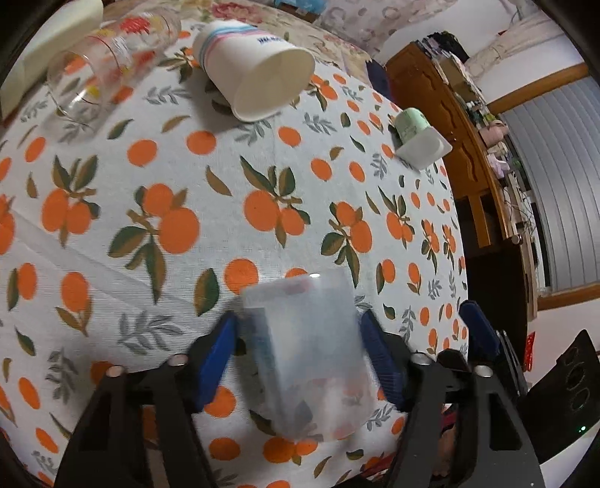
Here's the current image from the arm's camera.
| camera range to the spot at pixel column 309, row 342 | 0.100 m |
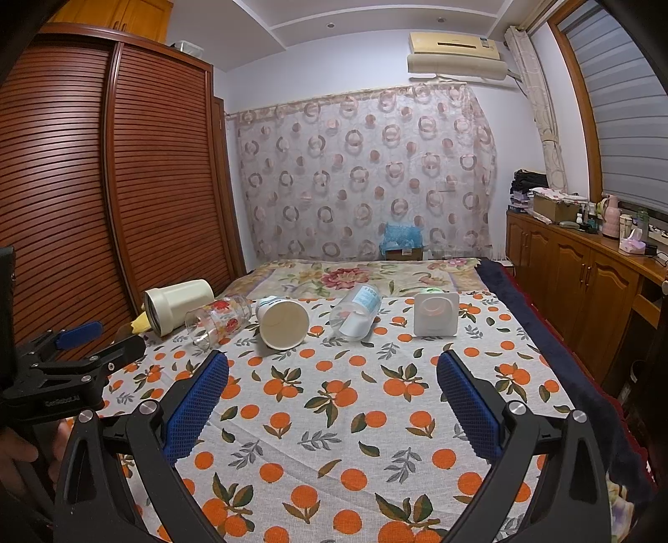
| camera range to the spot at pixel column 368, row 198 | 2.124 m |
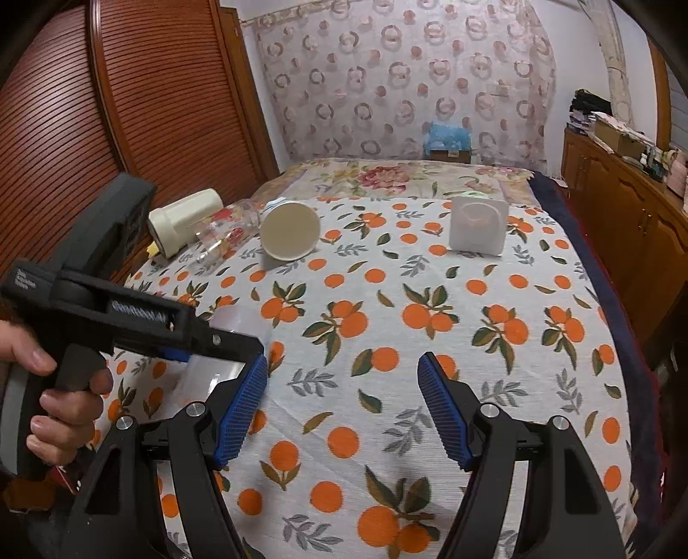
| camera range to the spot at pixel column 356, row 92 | 1.660 m |
